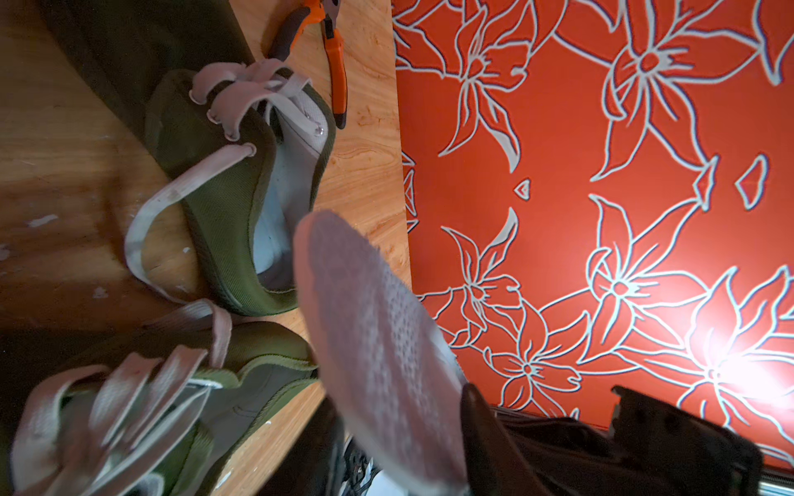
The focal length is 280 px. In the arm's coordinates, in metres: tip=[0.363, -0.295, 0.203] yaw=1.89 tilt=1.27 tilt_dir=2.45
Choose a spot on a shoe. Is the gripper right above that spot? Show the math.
Shoe: at (128, 424)
Spot straight below the gripper: (212, 363)
Offset right in the image ≈ -0.030 m
Offset up in the image ≈ -0.010 m
Image right, in the arm's axes = (cos(yaw), sin(yaw)) = (cos(1.89), sin(1.89)) = (-0.314, 0.949)
Image up, in the arm's axes = (-sin(yaw), cos(yaw)) = (-0.949, -0.314)
Move = offset right · image right + offset up · image up = -0.030 · (-0.314, 0.949) + (-0.010) · (-0.949, -0.314) = (0.019, -0.025) m
New position = tip + move = (0.363, -0.295) + (0.019, -0.025) = (0.382, -0.320) m
Distance to move = √(0.019² + (-0.025)²) = 0.031 m
Lined up (within 0.02 m)? 0.031 ≥ 0.02, so no
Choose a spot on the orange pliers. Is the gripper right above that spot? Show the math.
Orange pliers: at (290, 28)
Spot straight below the gripper: (212, 363)
Offset right in the image ≈ 0.116 m
Offset up in the image ≈ 0.260 m
Image right, in the arm's axes = (cos(yaw), sin(yaw)) = (cos(1.89), sin(1.89)) = (-0.314, 0.949)
Image up, in the arm's axes = (-sin(yaw), cos(yaw)) = (-0.949, -0.314)
Move = offset right · image right + offset up · image up = 0.116 · (-0.314, 0.949) + 0.260 · (-0.949, -0.314) = (-0.283, 0.028) m
New position = tip + move = (0.363, -0.295) + (-0.283, 0.028) = (0.080, -0.267) m
Distance to move = √((-0.283)² + 0.028²) = 0.284 m
Lined up (within 0.02 m)? 0.284 ≥ 0.02, so no
